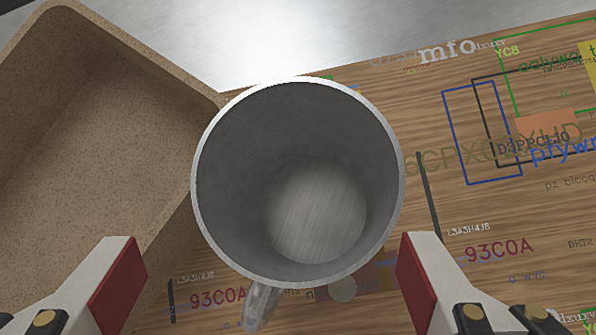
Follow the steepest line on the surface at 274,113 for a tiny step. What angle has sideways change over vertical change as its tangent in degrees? 0
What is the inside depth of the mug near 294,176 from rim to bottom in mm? 113
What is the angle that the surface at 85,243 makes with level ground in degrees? 0
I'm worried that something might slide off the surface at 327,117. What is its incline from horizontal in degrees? 90
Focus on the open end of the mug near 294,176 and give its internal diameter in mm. 84
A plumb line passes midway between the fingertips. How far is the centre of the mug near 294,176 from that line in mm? 32
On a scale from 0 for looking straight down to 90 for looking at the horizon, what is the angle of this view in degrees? 15
